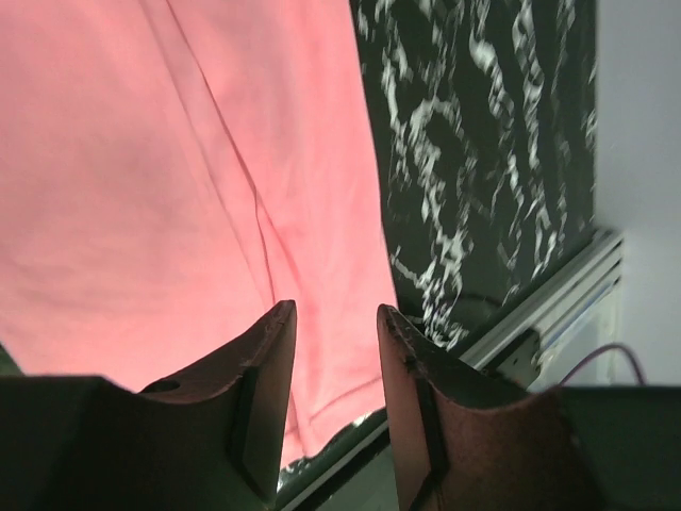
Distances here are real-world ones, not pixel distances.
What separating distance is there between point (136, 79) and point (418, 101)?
0.600 feet

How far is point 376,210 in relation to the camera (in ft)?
0.93

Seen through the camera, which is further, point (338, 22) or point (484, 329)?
point (484, 329)

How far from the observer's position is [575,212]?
1.516ft

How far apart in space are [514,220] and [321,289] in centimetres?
22.4

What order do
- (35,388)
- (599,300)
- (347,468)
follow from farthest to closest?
(599,300) → (347,468) → (35,388)

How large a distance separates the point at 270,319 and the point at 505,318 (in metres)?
0.36

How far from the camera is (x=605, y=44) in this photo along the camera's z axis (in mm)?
418

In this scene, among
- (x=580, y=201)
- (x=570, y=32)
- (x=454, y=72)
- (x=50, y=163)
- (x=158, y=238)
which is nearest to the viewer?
(x=50, y=163)

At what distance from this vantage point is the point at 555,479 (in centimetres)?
3.6

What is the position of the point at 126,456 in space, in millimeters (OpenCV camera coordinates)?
(-21, 19, 40)

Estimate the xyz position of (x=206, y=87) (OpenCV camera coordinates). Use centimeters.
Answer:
(-6.6, -8.4, 20.1)

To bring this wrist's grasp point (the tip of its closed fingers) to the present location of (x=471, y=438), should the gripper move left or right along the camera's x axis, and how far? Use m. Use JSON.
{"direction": "right", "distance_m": 0.017}

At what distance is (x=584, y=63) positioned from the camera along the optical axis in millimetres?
403

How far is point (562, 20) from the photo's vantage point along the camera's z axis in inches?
14.41

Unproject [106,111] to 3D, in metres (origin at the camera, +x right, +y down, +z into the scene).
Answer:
(-0.103, -0.065, 0.179)

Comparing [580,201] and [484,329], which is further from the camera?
[580,201]

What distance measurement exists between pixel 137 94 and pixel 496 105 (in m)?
0.27

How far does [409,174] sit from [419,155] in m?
0.02

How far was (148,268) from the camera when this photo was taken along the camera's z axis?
0.21 m

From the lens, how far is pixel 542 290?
0.46 meters

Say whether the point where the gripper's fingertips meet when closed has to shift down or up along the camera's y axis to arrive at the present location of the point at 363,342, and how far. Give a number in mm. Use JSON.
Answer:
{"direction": "down", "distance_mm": 41}

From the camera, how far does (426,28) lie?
27.9cm

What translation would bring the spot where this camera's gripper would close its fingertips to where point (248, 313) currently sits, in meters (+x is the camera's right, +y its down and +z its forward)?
(-0.053, 0.012, 0.093)

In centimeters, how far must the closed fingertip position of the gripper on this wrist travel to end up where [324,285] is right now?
12.1

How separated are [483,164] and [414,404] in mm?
305

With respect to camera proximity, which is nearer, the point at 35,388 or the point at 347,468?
the point at 35,388
